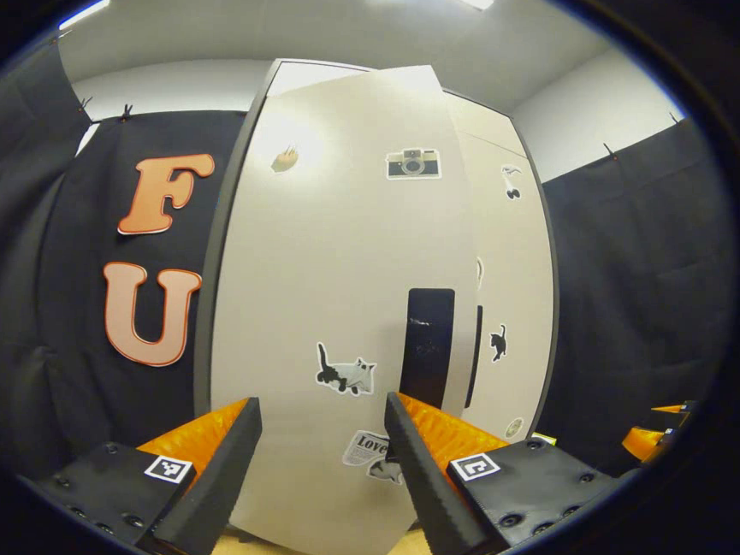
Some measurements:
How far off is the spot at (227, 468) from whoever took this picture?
2.7 in or so.
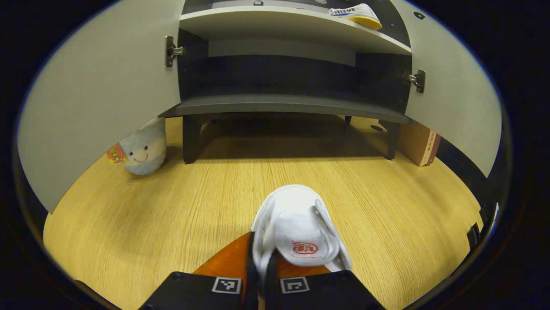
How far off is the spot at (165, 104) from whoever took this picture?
7.7 in or so.
